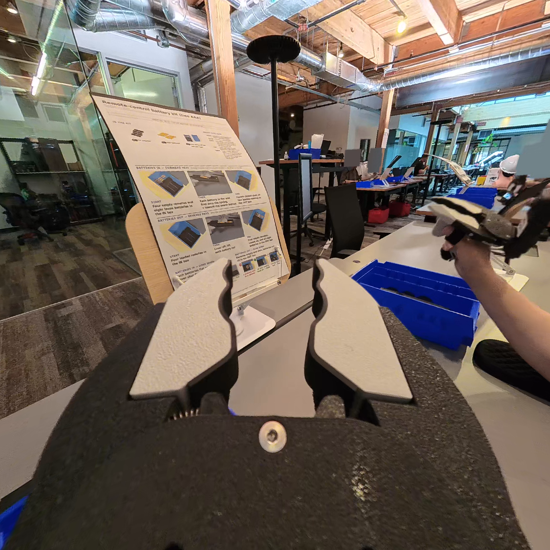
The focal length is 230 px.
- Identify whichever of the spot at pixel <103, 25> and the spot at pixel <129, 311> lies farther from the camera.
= spot at pixel <103, 25>
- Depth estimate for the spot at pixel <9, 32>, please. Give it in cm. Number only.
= 304
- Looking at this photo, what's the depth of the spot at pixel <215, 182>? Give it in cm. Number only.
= 48
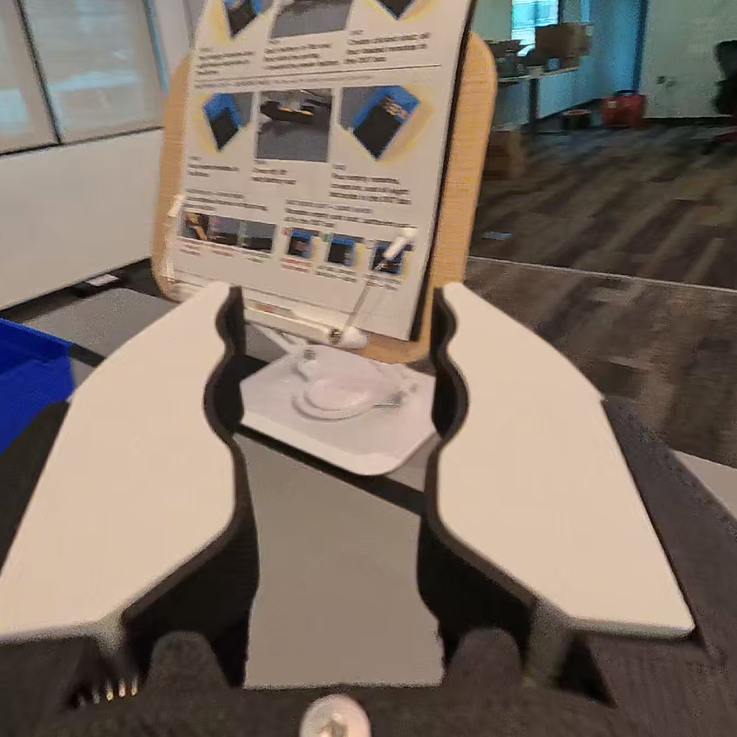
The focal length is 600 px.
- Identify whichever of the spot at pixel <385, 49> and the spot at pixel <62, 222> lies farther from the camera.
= spot at pixel <62, 222>
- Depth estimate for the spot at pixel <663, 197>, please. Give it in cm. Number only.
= 386
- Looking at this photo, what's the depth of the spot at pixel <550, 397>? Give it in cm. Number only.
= 10
